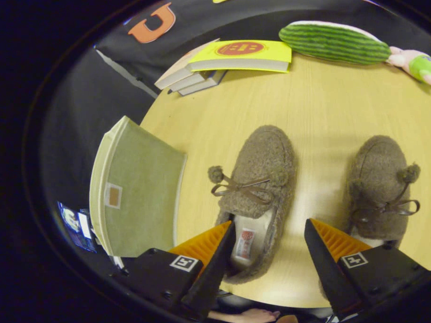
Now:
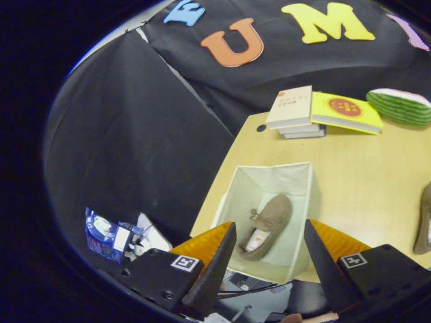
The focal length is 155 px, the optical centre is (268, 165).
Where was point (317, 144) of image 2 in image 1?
[206, 95]
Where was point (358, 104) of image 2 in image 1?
[263, 43]
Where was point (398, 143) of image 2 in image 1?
[317, 79]
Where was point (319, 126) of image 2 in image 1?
[203, 73]
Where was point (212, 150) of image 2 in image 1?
hidden
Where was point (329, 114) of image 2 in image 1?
[212, 57]
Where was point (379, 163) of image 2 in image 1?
[271, 107]
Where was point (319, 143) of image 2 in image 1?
[209, 93]
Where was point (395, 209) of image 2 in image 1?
hidden
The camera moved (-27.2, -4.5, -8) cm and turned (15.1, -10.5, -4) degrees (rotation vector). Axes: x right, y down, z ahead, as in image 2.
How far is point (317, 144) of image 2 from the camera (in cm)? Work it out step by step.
Match in image 1: (206, 95)
Lens distortion: too large to triangulate
Estimated depth ~ 53.9 cm
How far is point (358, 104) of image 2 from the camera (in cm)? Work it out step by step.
Match in image 1: (263, 43)
Lens distortion: too large to triangulate
Estimated depth ~ 49.5 cm
